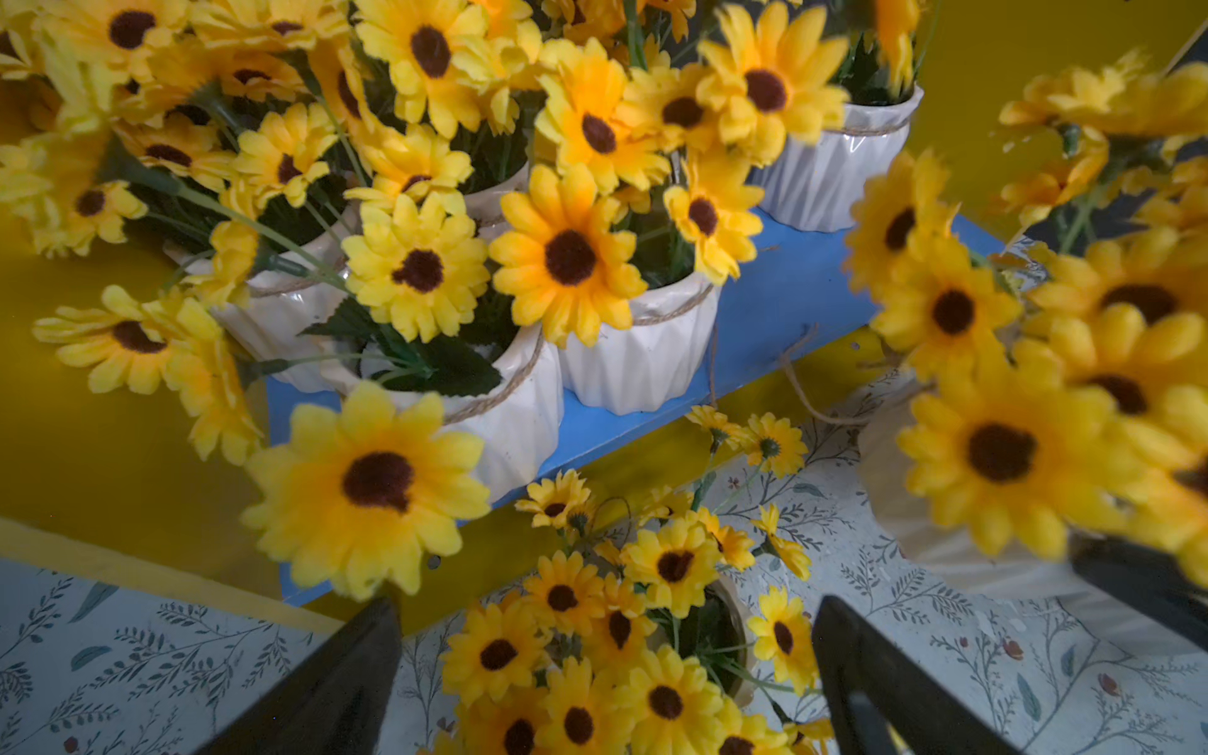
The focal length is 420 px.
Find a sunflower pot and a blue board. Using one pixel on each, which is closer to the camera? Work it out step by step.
Sunflower pot: at (639, 365), depth ≈ 19.1 cm
Blue board: at (790, 292), depth ≈ 28.5 cm
Compare the depths: 19.1 < 28.5
Answer: sunflower pot
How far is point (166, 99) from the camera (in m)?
0.118
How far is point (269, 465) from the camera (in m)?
0.065
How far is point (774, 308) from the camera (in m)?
0.276
